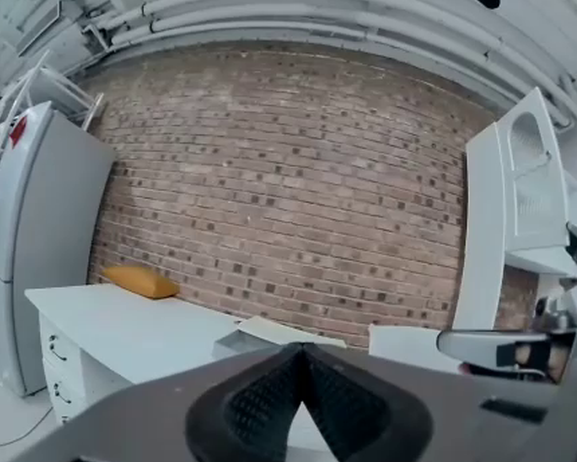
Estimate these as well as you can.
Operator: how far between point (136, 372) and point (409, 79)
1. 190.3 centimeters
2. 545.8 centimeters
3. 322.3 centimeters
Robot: 1.
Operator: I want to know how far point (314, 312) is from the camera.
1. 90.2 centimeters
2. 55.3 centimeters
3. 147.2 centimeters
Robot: 1.
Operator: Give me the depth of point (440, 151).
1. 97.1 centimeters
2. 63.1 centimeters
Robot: 1.
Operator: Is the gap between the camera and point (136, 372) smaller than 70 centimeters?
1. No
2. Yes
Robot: 2.
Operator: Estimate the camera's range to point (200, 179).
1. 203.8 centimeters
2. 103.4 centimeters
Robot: 2.
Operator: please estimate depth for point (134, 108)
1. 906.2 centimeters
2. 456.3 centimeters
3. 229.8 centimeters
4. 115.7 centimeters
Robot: 4.
